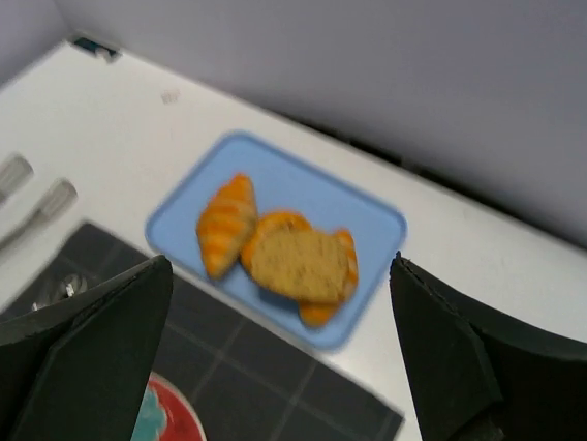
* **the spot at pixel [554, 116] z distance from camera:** 432 mm.
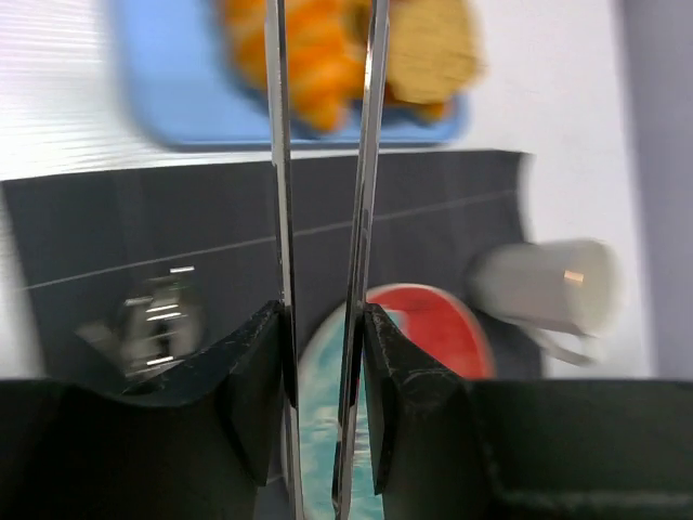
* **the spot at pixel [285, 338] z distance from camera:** 126 mm.
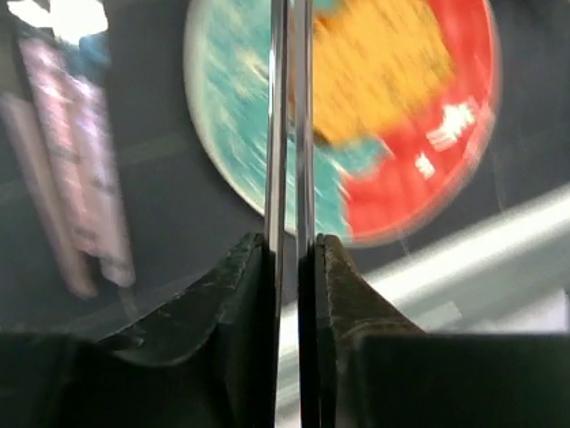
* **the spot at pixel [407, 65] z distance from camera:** 332 mm.
